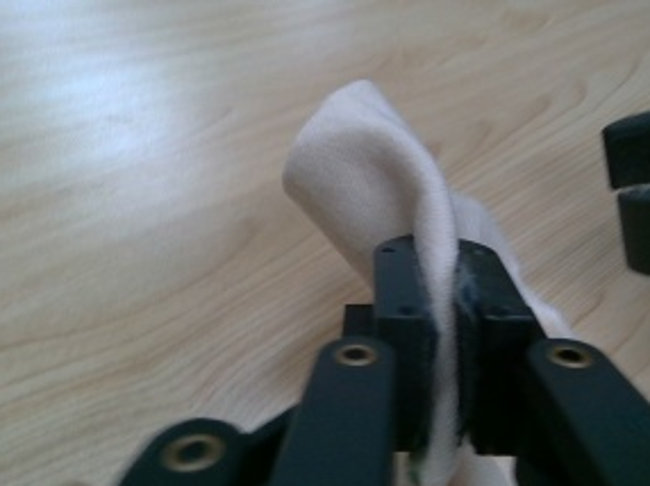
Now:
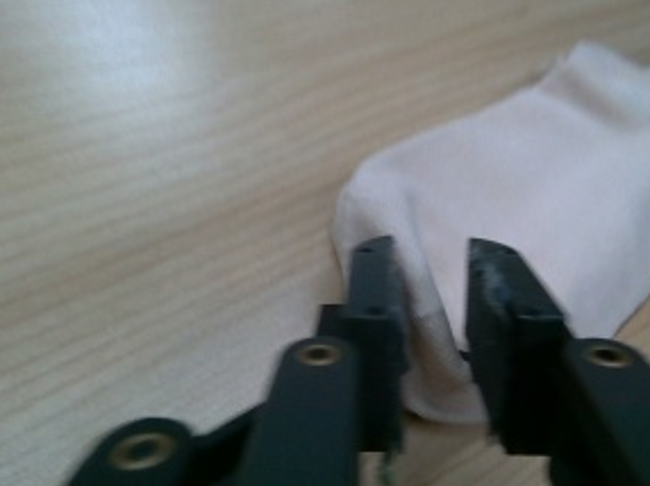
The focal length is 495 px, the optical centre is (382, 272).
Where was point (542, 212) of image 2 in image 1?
out of view
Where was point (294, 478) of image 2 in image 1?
on the gripper
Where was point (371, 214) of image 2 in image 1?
moved
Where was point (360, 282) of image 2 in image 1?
on the gripper
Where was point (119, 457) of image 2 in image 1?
on the gripper
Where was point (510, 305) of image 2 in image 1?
on the gripper
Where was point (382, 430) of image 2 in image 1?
on the gripper
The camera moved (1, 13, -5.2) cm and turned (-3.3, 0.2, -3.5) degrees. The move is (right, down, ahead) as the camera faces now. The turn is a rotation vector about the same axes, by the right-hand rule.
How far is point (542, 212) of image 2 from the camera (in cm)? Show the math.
Match in image 1: out of view, so can't triangulate
Estimated depth ≈ 13.7 cm
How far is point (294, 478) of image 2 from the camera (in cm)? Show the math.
Match in image 1: it moves with the camera, so can't triangulate
Estimated depth ≈ 4.9 cm
